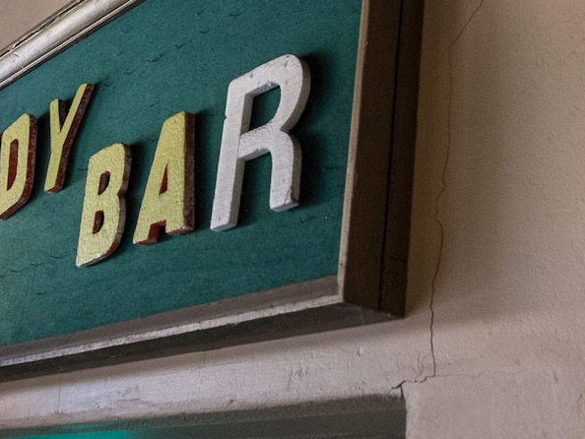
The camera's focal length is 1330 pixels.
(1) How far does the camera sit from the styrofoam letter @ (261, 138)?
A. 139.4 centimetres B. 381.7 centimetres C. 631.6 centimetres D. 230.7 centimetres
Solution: A
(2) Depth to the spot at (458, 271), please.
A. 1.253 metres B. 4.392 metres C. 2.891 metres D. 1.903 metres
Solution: A
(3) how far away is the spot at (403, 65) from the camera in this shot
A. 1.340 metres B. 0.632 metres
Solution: A
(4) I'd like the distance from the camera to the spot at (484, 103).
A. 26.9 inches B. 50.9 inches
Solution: B
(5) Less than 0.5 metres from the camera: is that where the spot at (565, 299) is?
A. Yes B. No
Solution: B
